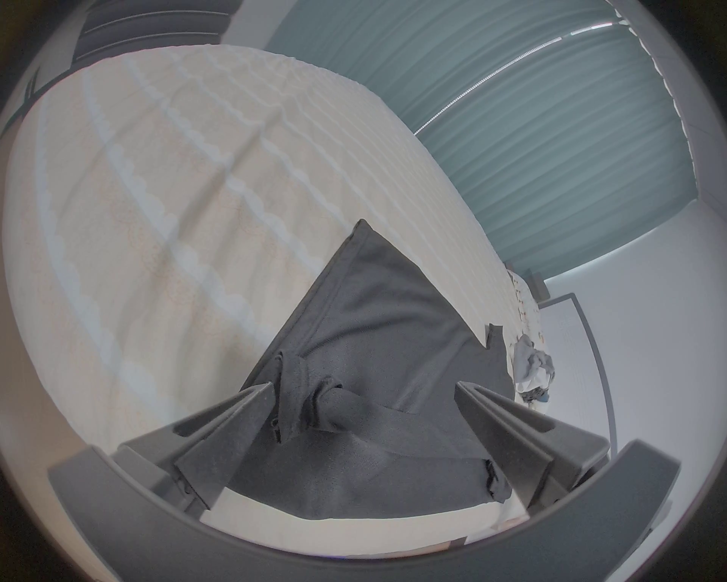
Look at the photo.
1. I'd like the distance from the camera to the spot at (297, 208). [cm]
18.5 centimeters
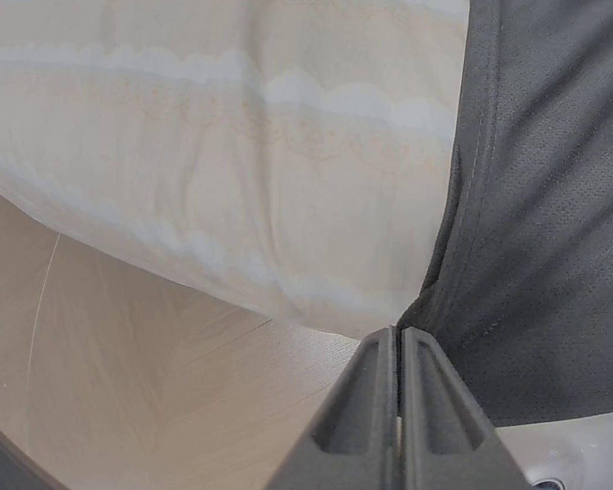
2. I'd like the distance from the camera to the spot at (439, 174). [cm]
10.0 centimeters
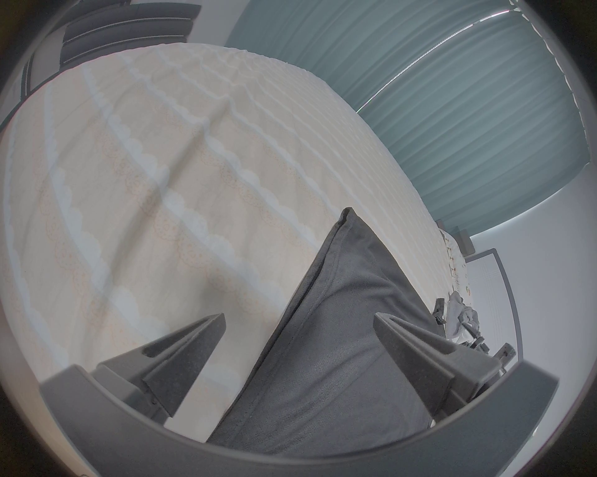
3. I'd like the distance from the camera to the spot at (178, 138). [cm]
12.3 centimeters
